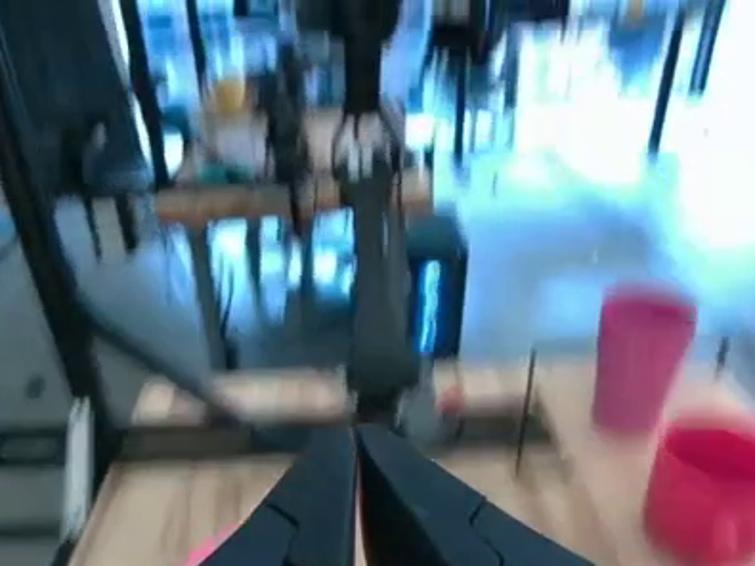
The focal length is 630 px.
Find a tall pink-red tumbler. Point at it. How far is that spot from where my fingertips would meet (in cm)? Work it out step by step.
Where the fingertips would meet: pixel (368, 450), depth ≈ 10.9 cm
Tall pink-red tumbler: pixel (648, 316), depth ≈ 55.3 cm
Forward = object depth - fingertip depth = 55.3 - 10.9 = 44.4 cm
Right of the fingertips ≈ 29.4 cm
Down from the fingertips ≈ -4.3 cm
Total distance = √(forward² + right² + down²) = √(44.4² + 29.4² + (-4.3)²) = 53.4 cm
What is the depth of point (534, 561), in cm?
6.2
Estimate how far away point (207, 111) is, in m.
2.026
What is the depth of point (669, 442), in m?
0.467
